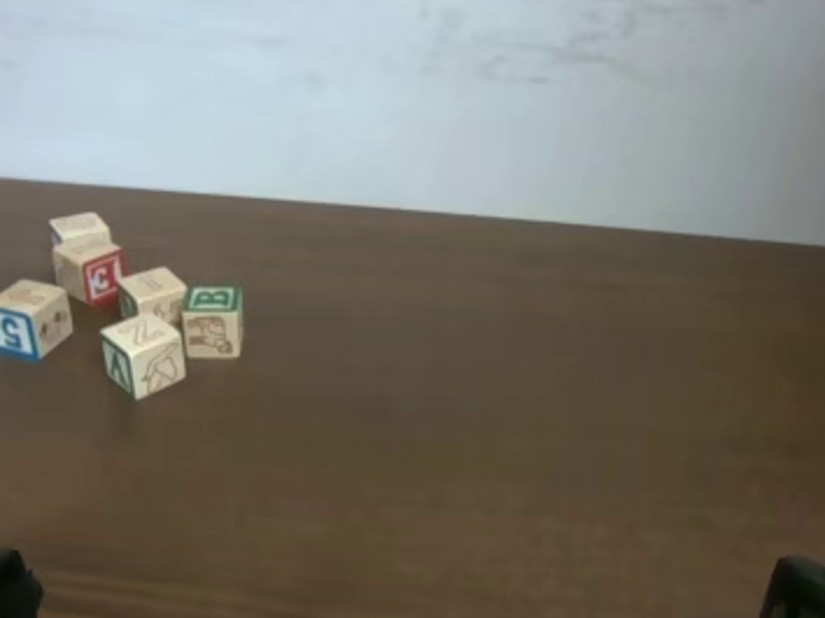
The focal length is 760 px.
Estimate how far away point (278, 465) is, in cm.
35.6
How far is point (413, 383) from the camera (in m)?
0.419
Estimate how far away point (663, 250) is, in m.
0.593
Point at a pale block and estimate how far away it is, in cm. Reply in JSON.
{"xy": [138, 341], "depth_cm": 38.3}
